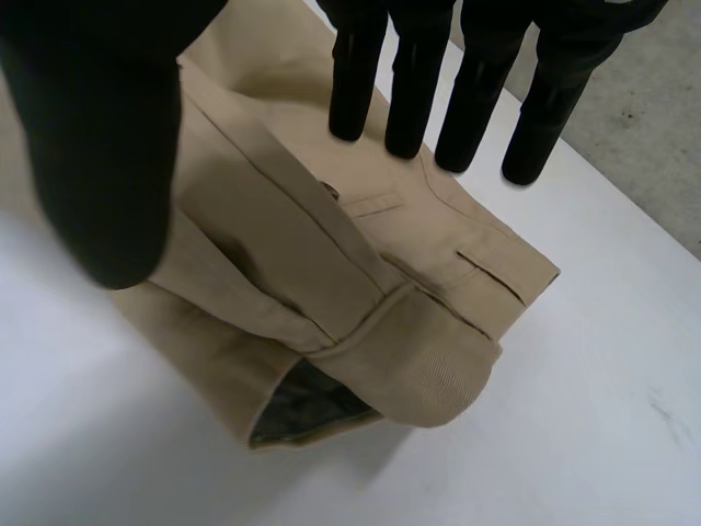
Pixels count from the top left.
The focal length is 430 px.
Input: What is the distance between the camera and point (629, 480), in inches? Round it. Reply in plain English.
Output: The z-distance from the camera to point (629, 480) is 10 in.
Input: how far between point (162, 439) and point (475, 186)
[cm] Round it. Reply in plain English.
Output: Going straight from point (162, 439) to point (475, 186) covers 33 cm.
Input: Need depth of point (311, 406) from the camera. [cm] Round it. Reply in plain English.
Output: Along the camera's viewing axis, point (311, 406) is 19 cm out.
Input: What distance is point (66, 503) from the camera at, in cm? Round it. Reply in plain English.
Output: Point (66, 503) appears at a camera distance of 14 cm.
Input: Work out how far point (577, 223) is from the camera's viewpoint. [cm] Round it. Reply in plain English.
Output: Point (577, 223) lies at roughly 46 cm from the camera.
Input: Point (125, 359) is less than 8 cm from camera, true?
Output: no
